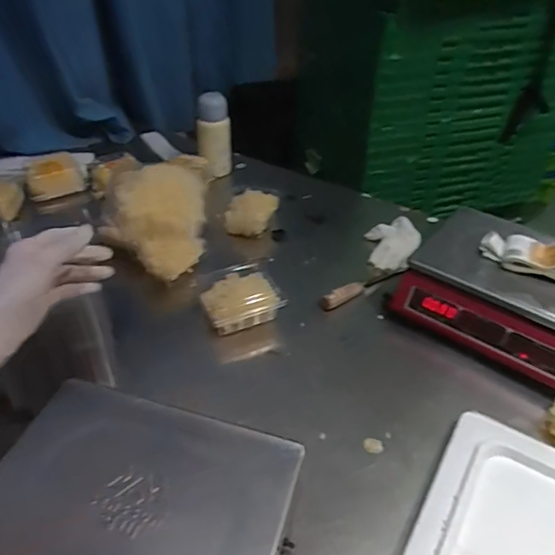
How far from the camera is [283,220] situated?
1.036 metres

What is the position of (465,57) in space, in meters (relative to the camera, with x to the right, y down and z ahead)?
(0.406, -0.475, 1.096)

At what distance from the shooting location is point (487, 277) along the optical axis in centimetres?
79.9

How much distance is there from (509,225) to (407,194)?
0.442m

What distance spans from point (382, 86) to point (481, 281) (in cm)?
47.9

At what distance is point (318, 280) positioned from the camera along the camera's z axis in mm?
942

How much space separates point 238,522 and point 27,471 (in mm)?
216

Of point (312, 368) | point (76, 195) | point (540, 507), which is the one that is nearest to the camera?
point (540, 507)

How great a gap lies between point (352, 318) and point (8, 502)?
1.823ft

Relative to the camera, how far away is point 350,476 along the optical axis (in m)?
0.636

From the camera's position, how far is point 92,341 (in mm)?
661

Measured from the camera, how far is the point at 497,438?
25.26 inches

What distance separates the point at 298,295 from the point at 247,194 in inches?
10.72

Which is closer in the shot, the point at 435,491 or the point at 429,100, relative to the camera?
the point at 435,491

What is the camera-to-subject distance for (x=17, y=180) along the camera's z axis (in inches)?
44.07

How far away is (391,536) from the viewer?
571mm

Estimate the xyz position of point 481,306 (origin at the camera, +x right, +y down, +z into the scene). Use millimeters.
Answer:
(303, 44, 756)

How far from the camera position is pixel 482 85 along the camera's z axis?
1.161 m

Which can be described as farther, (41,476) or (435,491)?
(435,491)

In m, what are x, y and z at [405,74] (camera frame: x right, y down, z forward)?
(0.265, -0.422, 1.055)

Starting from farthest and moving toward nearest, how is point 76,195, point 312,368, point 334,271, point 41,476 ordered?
point 76,195 → point 334,271 → point 312,368 → point 41,476

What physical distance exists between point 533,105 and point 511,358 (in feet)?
2.533

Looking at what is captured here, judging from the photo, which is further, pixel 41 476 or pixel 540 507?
pixel 540 507
